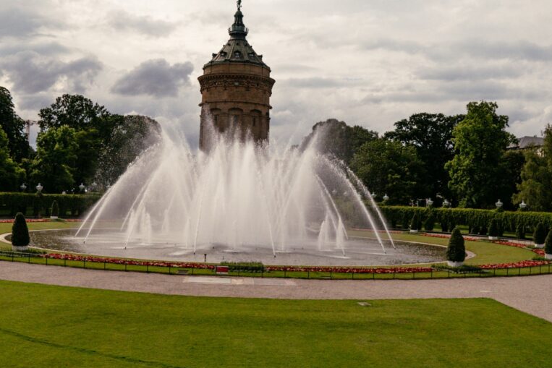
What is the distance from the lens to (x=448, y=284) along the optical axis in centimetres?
3086

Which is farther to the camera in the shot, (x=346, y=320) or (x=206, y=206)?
(x=206, y=206)

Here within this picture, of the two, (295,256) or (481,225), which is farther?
(481,225)

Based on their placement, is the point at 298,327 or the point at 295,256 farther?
the point at 295,256

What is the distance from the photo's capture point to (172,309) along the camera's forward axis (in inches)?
857

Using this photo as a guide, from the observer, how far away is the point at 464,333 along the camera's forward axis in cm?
2042

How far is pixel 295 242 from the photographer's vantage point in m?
50.8

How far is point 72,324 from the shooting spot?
19245 millimetres

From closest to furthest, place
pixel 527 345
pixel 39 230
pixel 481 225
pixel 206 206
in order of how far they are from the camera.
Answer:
pixel 527 345 < pixel 206 206 < pixel 39 230 < pixel 481 225

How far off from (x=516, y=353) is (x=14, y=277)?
2208 centimetres

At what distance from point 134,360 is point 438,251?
37201 millimetres

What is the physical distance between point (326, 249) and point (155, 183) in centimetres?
2043

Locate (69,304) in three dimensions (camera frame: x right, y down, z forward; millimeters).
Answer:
(-8043, 4716, 21800)

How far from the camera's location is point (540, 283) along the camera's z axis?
32.1 meters

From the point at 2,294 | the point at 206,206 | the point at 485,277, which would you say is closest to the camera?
the point at 2,294

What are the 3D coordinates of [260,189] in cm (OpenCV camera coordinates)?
(-133, 42, 4709)

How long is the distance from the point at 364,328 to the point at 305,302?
4292 millimetres

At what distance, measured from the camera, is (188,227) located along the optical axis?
4694cm

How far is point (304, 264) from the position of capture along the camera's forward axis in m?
35.7

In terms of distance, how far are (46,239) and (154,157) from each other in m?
17.2

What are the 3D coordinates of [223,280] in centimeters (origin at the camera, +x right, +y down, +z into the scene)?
(-269, 493, 2884)

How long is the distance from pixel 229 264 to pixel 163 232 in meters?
25.4

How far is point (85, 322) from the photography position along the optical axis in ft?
63.9
